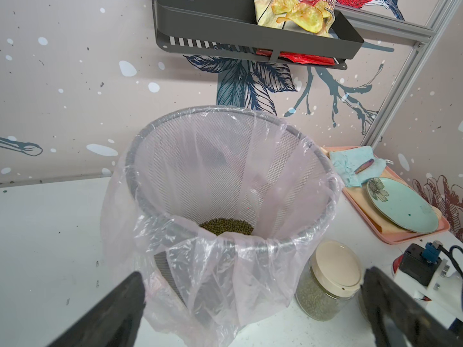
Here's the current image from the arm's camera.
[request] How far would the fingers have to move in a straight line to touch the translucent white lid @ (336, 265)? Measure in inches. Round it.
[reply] 12
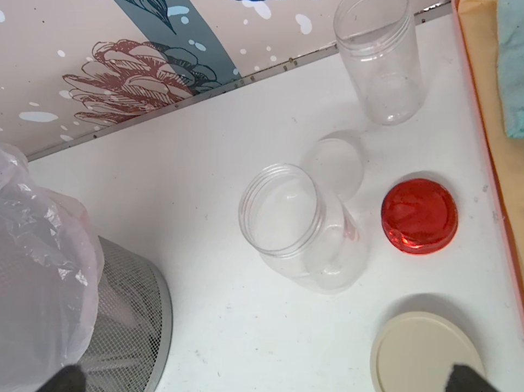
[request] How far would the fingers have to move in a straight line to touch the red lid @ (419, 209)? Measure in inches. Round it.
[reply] 11
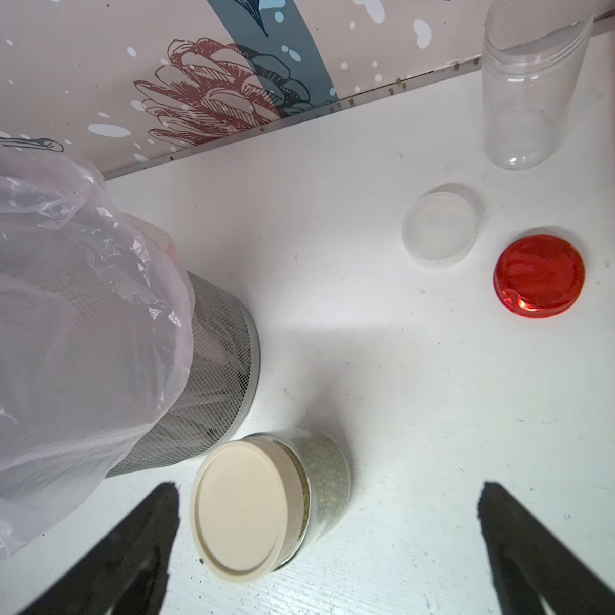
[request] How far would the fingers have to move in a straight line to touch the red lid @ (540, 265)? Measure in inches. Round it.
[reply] 10
